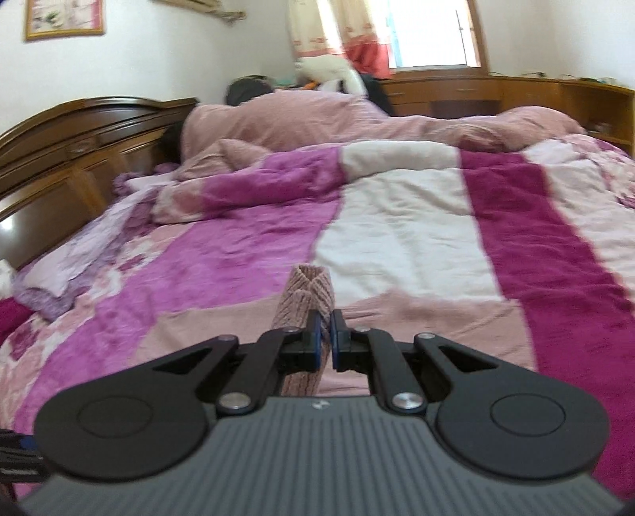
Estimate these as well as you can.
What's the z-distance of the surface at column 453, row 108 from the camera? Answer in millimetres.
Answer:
Close to 1982 millimetres.
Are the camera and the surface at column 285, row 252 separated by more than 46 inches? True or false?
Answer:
False
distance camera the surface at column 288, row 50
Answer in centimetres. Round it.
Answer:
Roughly 237 centimetres from the viewpoint.
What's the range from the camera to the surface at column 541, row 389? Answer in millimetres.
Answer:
Close to 48 millimetres.
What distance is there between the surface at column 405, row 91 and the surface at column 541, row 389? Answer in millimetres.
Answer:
Around 2409 millimetres.
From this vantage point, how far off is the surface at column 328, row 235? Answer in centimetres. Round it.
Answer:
I'd estimate 54 centimetres.
